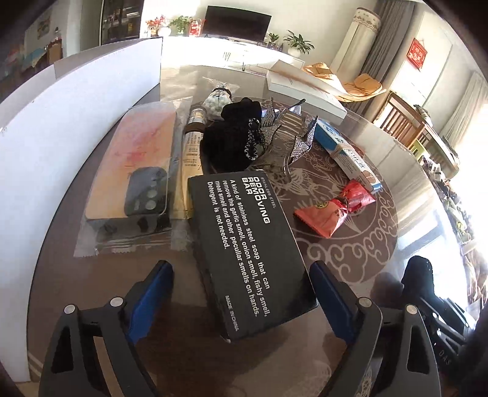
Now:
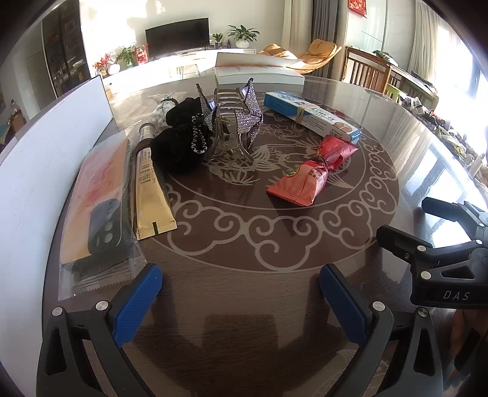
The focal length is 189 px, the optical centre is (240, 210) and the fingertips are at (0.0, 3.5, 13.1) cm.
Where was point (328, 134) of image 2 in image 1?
[355, 178]
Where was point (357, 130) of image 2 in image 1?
[379, 183]
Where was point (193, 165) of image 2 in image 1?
[237, 164]
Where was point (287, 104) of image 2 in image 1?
[329, 138]
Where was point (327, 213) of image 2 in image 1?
[335, 247]
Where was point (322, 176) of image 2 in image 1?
[343, 217]
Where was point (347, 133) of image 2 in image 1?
[370, 183]
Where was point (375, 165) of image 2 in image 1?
[383, 218]
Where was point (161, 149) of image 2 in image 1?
[214, 141]
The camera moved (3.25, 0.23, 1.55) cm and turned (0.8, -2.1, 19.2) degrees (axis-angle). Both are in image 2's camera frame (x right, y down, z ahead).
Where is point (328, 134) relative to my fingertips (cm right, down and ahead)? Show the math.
Same point in image 1: (355, 178)
Lens distortion: too large to triangulate
Estimated depth: about 19.9 cm
Right of the camera: about 10.8 cm
Down from the camera: about -9.3 cm
Offset = (right, down, depth) - fingertips = (10.8, -9.3, 19.9) - (0.0, 3.5, 13.1) = (10.8, -12.8, 6.8) cm
Between the fingers? no
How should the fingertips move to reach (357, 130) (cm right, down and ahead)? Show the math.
Same point in image 1: (379, 183)
Lens distortion: too large to triangulate
Estimated depth: about 18.3 cm
Right of the camera: about 14.5 cm
Down from the camera: about -9.9 cm
Offset = (right, down, depth) - fingertips = (14.5, -9.9, 18.3) - (0.0, 3.5, 13.1) = (14.5, -13.4, 5.2) cm
Between the fingers? no
